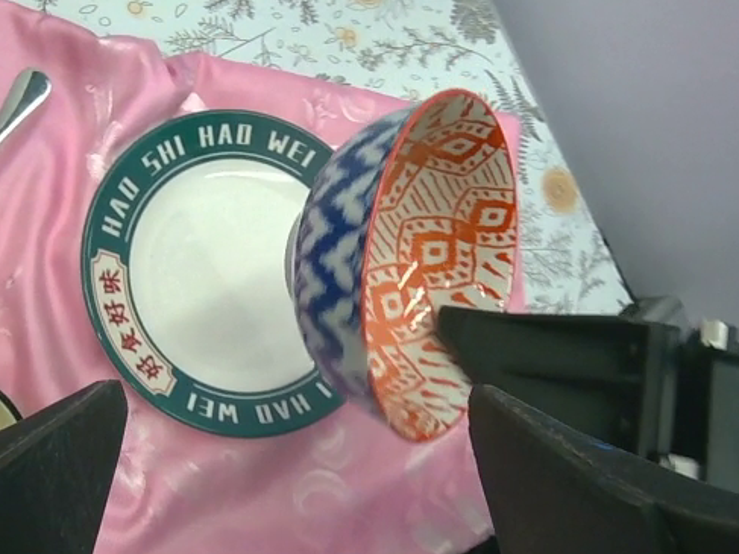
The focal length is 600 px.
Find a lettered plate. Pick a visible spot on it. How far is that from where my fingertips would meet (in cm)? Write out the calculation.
Where the fingertips would meet: at (295, 399), depth ~ 14.9 cm
Lettered plate: at (193, 214), depth ~ 36.4 cm
Forward = object depth - fingertip depth = 36.4 - 14.9 = 21.5 cm
Right of the fingertips ~ -6.4 cm
Down from the fingertips ~ -8.7 cm
Total distance = sqrt(forward**2 + right**2 + down**2) = sqrt(21.5**2 + (-6.4)**2 + (-8.7)**2) = 24.1 cm
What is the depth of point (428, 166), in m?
0.224
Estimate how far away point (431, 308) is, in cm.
24.8
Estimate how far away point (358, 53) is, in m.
0.437
